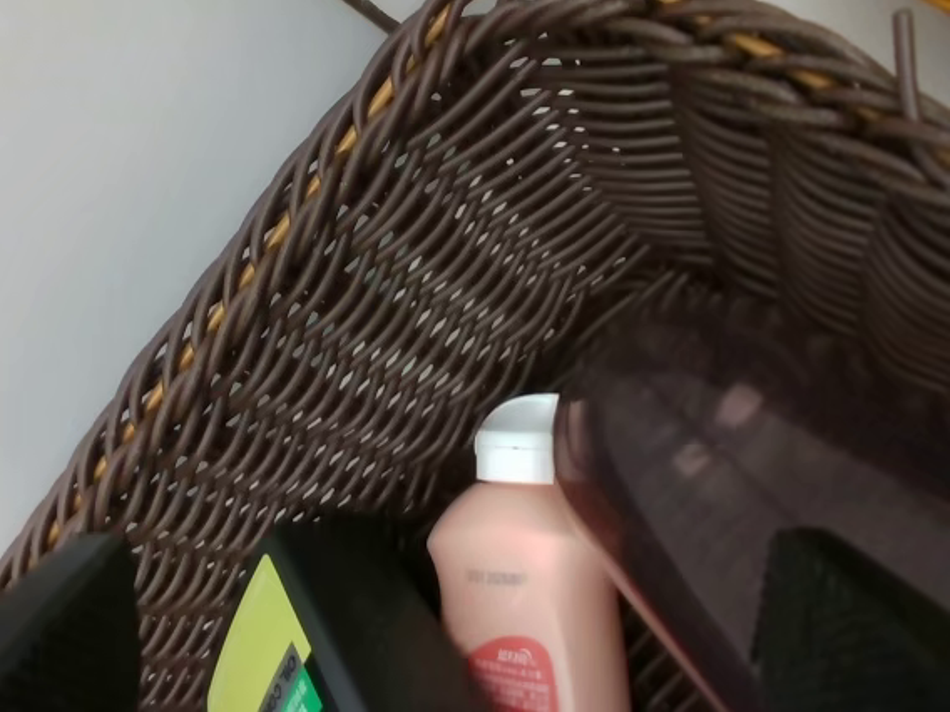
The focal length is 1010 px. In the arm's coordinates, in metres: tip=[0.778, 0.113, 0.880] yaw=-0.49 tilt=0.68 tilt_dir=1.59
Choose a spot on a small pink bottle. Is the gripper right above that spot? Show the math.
Small pink bottle: pixel (524, 595)
Where the gripper would land: (619, 533)
Offset right in the picture: about -0.020 m
Offset up in the picture: about -0.013 m
Picture right, in the arm's axes = (cos(yaw), sin(yaw)) = (cos(-0.49), sin(-0.49)) = (0.882, -0.471)
Picture up, in the arm's axes = (-sin(yaw), cos(yaw)) = (0.471, 0.882)
Move = offset right * picture right + offset up * picture up = -0.020 * (0.882, -0.471) + (-0.013) * (0.471, 0.882) = (-0.024, -0.002) m
New position = tip + move = (0.778, 0.113) + (-0.024, -0.002) = (0.754, 0.111) m
Length of the move = sqrt((-0.024)^2 + (-0.002)^2) = 0.024 m
Lined up (within 0.02 m)? 0.024 >= 0.02, so no
